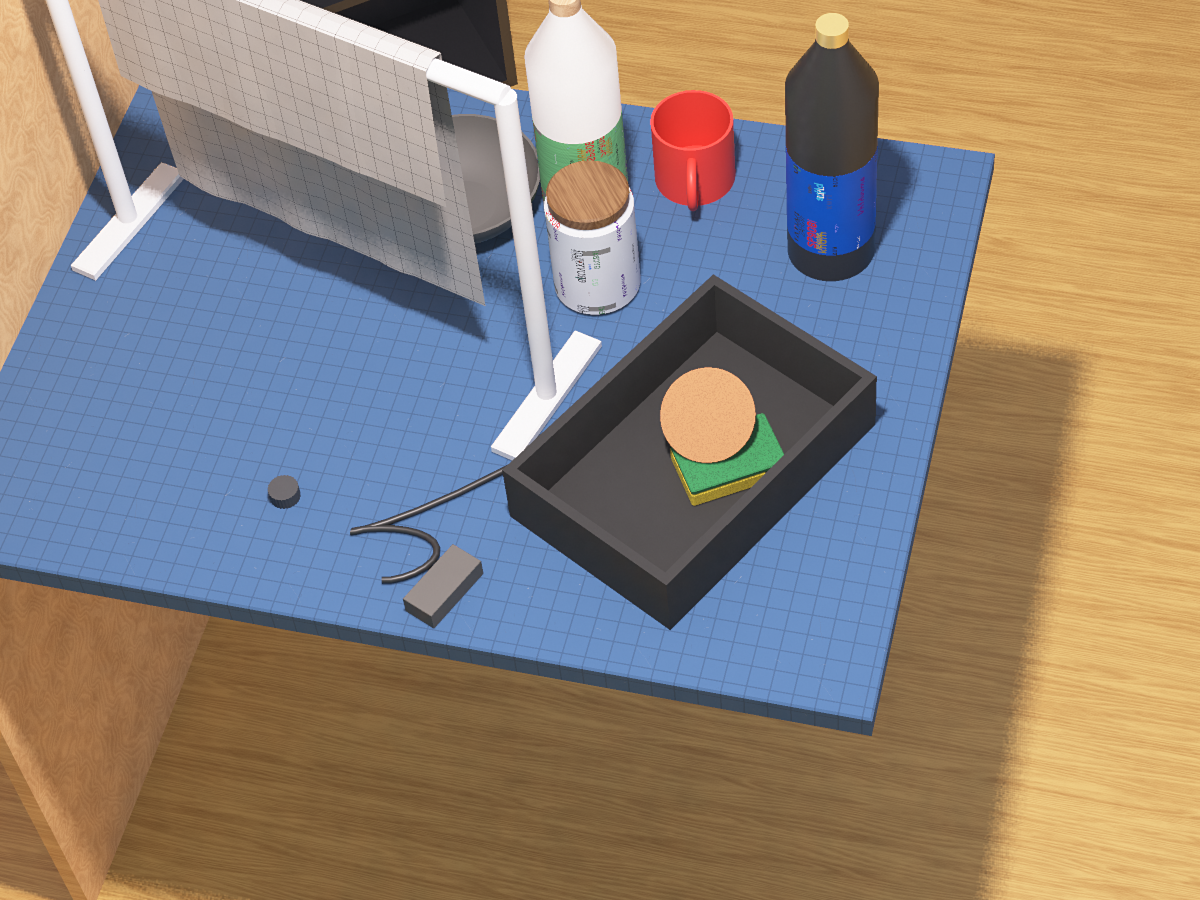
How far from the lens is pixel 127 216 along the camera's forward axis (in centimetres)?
263.4

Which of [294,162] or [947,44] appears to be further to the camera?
[947,44]

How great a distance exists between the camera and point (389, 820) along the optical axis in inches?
121.07

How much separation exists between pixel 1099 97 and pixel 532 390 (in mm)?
1521

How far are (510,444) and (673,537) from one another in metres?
0.189

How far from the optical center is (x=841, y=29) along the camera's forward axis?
2.317 meters

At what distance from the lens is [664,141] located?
2561 millimetres

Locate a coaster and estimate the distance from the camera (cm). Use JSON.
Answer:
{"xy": [708, 415], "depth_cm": 239.0}

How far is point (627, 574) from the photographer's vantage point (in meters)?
2.300

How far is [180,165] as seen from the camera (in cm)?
255.4

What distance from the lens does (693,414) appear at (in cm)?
239.3

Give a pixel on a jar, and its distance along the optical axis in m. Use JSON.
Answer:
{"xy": [592, 237], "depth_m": 2.441}

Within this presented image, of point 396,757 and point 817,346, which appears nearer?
point 817,346

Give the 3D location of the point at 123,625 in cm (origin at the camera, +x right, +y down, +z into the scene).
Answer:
(-55.8, 20.5, 298.4)

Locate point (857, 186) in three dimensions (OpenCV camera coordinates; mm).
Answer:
(247, -252, 2442)

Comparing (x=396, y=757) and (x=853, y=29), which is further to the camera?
(x=853, y=29)

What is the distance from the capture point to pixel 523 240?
7.475ft

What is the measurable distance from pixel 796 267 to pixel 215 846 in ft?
3.497

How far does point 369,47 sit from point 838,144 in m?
0.473
